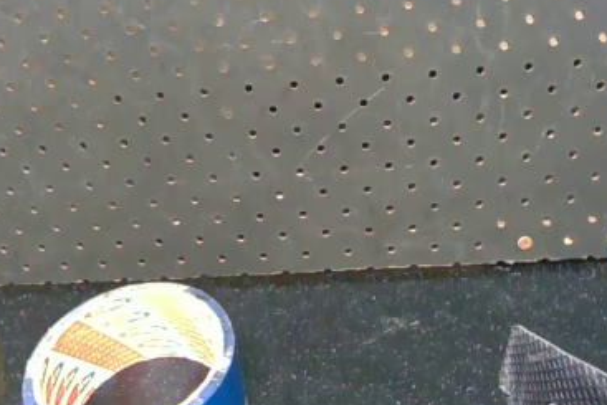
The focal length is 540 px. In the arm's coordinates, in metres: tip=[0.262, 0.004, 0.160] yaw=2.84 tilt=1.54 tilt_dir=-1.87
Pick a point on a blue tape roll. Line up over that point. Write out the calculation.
Blue tape roll: pixel (134, 374)
Spot straight below the gripper: below the image
Error right in the image ≈ -0.082 m
Error up in the image ≈ 0.121 m
Image right, in the arm's axes = (cos(yaw), sin(yaw)) = (cos(2.84), sin(2.84)) = (-0.955, 0.297)
Image up, in the arm's axes = (-sin(yaw), cos(yaw)) = (-0.297, -0.955)
Move = error right × image right + error up × image up = -0.082 × (-0.955, 0.297) + 0.121 × (-0.297, -0.955) = (0.042, -0.140) m
New position = tip + move = (0.262, 0.004) + (0.042, -0.140) = (0.304, -0.136) m
Distance to move = √(0.042² + (-0.140)²) = 0.146 m
Lined up before moving (within 0.02 m)? 0.146 ≥ 0.02, so no
